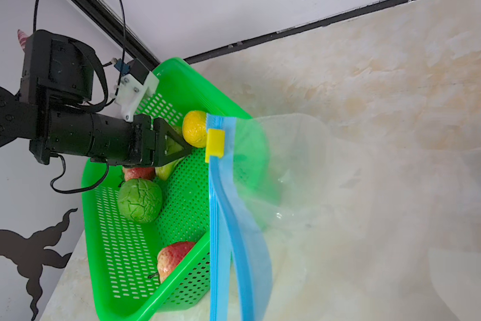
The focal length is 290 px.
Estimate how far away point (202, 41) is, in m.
0.631
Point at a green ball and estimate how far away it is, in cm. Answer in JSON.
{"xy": [140, 192], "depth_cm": 45.1}
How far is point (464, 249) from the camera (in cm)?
22.8
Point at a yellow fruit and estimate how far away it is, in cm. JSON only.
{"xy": [194, 124], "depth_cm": 44.0}
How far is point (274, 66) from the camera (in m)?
0.466
